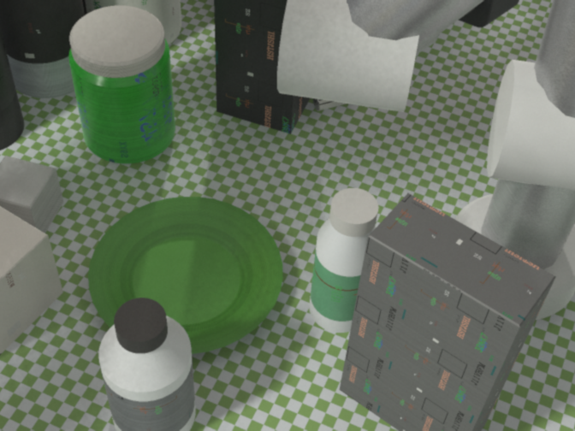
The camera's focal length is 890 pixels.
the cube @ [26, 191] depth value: 65.6 cm
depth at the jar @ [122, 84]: 66.3 cm
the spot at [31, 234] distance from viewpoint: 59.6 cm
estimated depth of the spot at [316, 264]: 60.3 cm
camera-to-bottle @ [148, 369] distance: 51.1 cm
